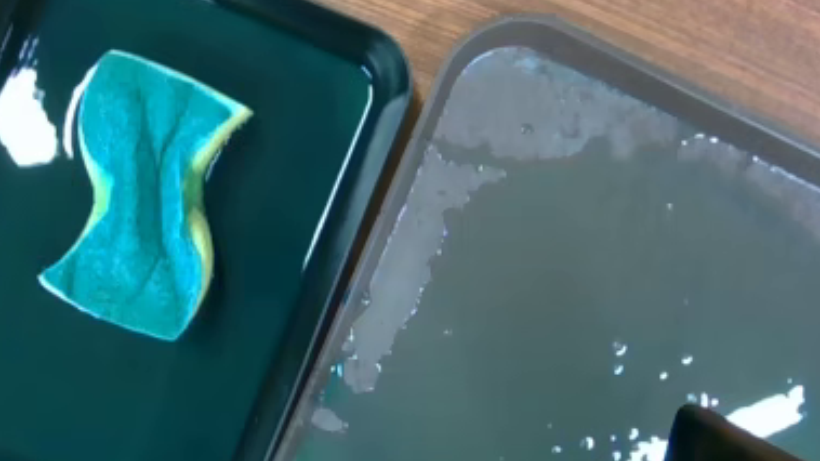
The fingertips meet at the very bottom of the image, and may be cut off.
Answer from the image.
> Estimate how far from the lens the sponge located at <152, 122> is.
That's 11.9 inches.
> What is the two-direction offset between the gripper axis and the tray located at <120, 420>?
Move the gripper 3.6 inches to the left and 6.7 inches down.
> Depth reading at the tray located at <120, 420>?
Looks like 13.1 inches.
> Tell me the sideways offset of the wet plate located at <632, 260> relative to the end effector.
That's 6.5 inches to the right.
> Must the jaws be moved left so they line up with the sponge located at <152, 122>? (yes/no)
Yes
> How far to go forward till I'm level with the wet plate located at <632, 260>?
I'd say 9.4 inches.
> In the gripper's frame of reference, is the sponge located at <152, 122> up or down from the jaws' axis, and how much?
Shift 1.3 inches down.
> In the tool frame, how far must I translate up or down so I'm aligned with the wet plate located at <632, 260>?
Move the gripper 4.6 inches down.
